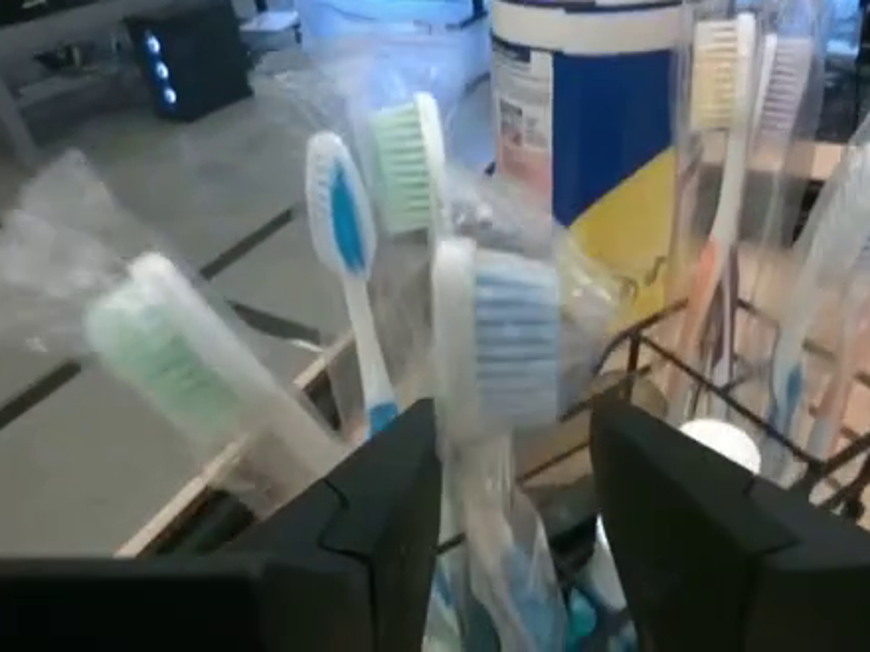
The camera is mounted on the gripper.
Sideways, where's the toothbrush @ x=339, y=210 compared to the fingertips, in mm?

37 mm to the left, roughly.

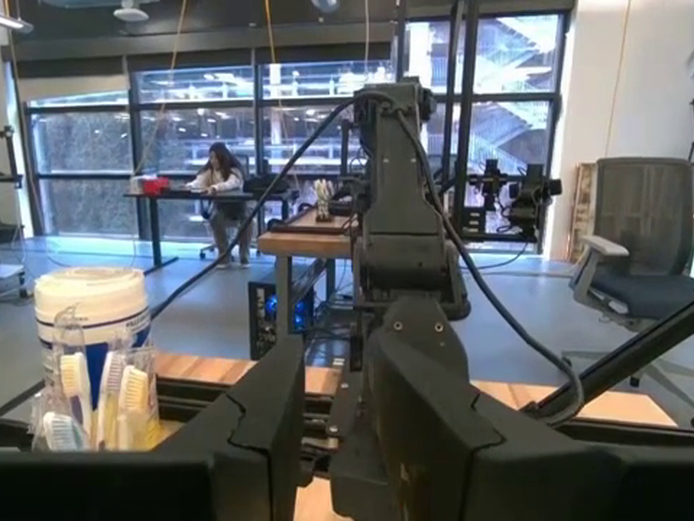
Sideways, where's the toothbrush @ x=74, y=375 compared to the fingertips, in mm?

168 mm to the left, roughly.

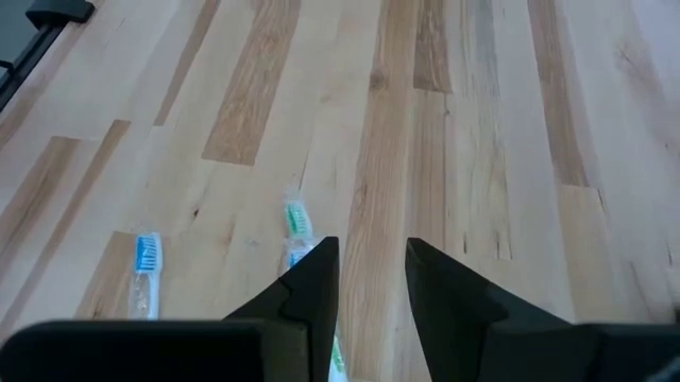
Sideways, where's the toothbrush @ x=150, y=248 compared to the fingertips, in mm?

145 mm to the left, roughly.

